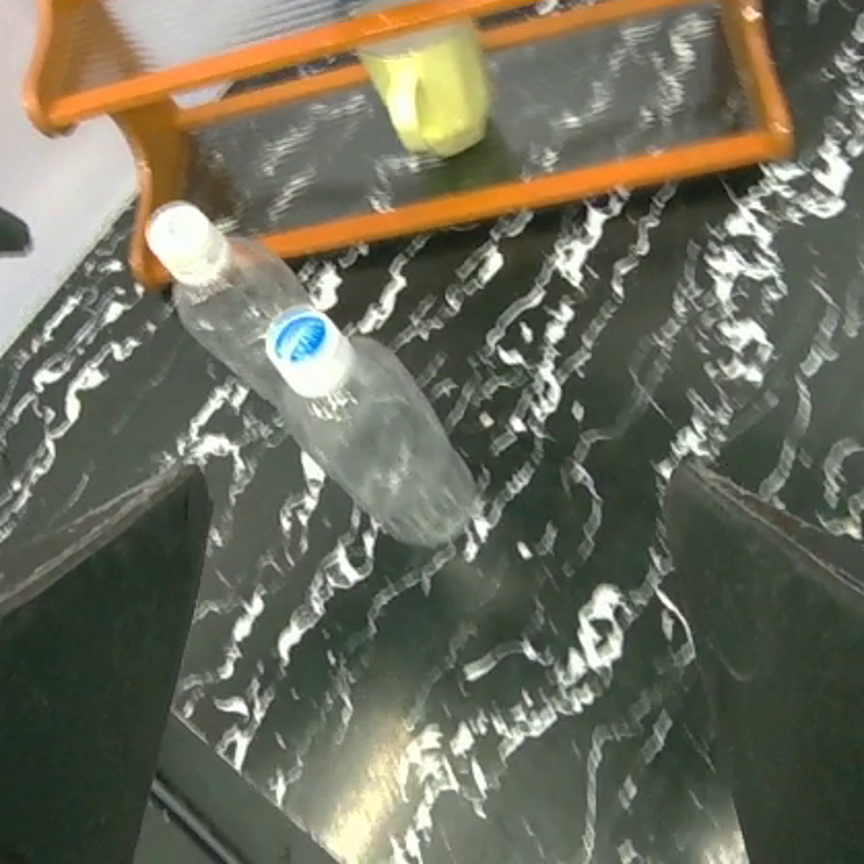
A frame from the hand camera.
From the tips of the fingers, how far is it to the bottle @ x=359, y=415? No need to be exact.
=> 21 cm.
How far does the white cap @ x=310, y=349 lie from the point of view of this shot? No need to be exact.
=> 33 cm.
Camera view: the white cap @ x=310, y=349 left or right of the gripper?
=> Left.
